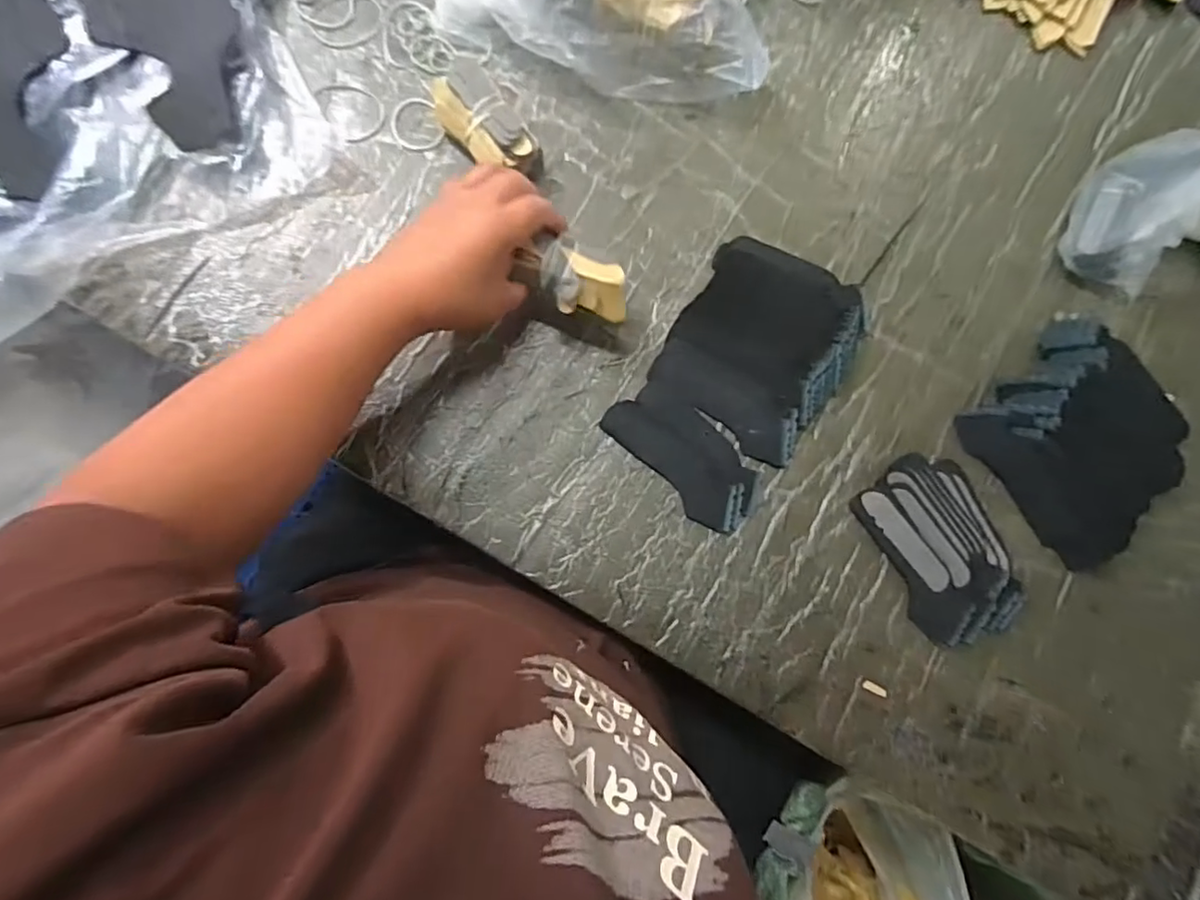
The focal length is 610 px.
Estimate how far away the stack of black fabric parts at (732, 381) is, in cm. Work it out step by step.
Opposite edges: (851, 284), (689, 519)
Actual span ≈ 21.6 cm
Span in pixels = sqrt((851 - 689)^2 + (519 - 284)^2) = 285 px
Distance = focal length * actual span / span in pixels = 610 * 21.6 / 285 = 46.2 cm
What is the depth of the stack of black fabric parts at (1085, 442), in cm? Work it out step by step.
Opposite edges: (980, 404), (1126, 548)
Actual span ≈ 15.8 cm
Span in pixels = sqrt((1126 - 980)^2 + (548 - 404)^2) = 205 px
Distance = focal length * actual span / span in pixels = 610 * 15.8 / 205 = 47.0 cm
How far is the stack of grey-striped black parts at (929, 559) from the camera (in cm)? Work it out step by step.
Opposite edges: (897, 458), (992, 634)
Actual span ≈ 15.0 cm
Span in pixels = sqrt((992 - 897)^2 + (634 - 458)^2) = 200 px
Distance = focal length * actual span / span in pixels = 610 * 15.0 / 200 = 45.8 cm
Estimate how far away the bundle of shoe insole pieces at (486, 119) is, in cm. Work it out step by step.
Opposite edges: (451, 65), (537, 181)
Actual span ≈ 11.3 cm
Span in pixels = sqrt((537 - 451)^2 + (181 - 65)^2) = 144 px
Distance = focal length * actual span / span in pixels = 610 * 11.3 / 144 = 47.9 cm
